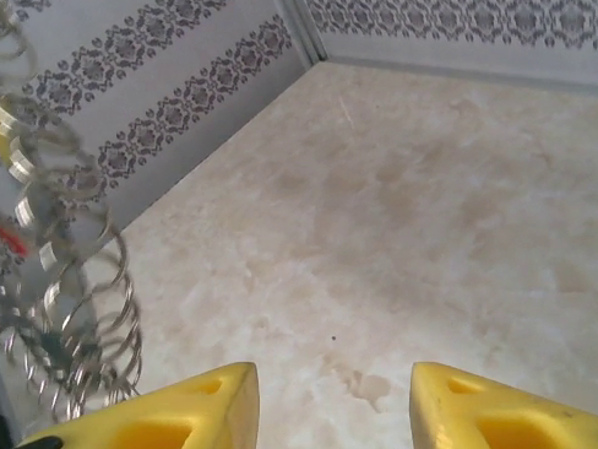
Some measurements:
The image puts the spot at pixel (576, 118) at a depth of 52.5 centimeters.
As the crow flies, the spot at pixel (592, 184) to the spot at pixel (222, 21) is 65.3 centimeters.
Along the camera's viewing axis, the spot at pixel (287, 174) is 69.6 centimeters out.
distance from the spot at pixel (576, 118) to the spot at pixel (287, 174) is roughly 37.9 centimeters
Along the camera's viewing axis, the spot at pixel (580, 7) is 51.9 centimeters out.
